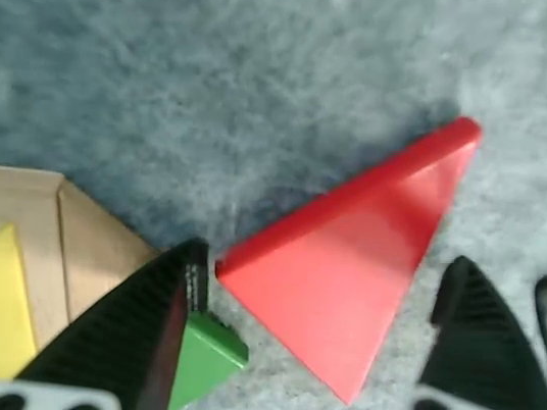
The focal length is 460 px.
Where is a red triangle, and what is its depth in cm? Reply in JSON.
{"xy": [324, 276], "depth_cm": 11.3}
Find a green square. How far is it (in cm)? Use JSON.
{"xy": [212, 353], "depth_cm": 12.7}
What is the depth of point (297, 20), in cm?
8.9
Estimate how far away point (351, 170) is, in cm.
10.6
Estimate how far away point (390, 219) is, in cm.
10.4
